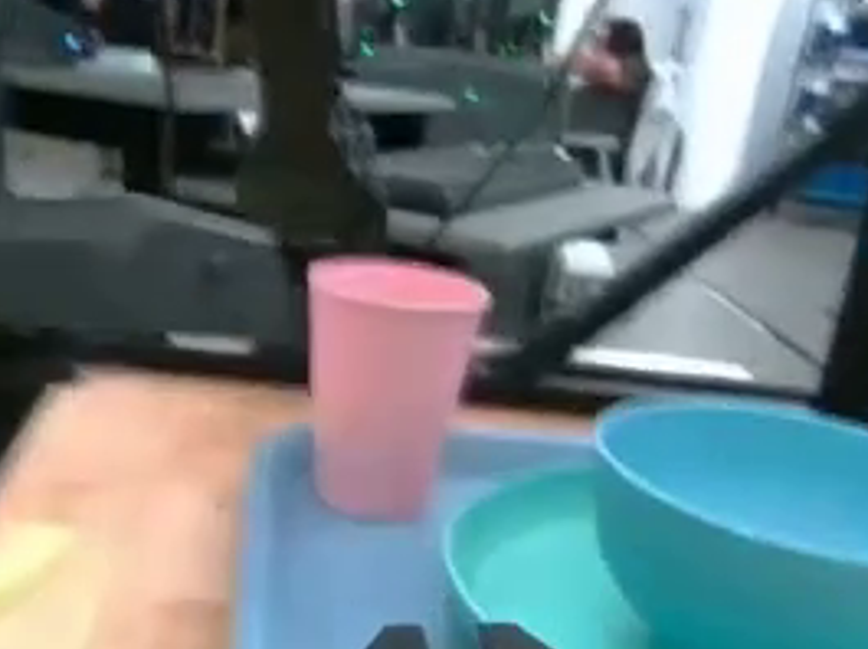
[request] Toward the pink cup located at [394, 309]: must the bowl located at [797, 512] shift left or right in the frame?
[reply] Left.
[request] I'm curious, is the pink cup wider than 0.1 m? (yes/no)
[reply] No.
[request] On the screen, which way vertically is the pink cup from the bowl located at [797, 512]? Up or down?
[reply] Up.
